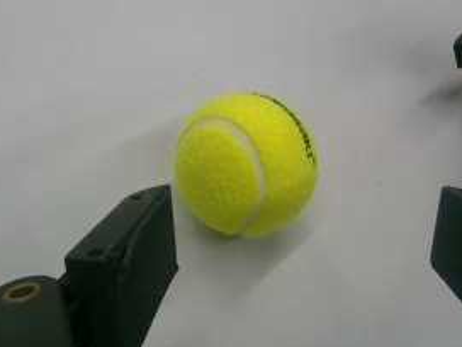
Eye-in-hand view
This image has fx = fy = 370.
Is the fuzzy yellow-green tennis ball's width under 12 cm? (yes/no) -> Yes
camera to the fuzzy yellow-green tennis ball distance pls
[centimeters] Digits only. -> 14.4
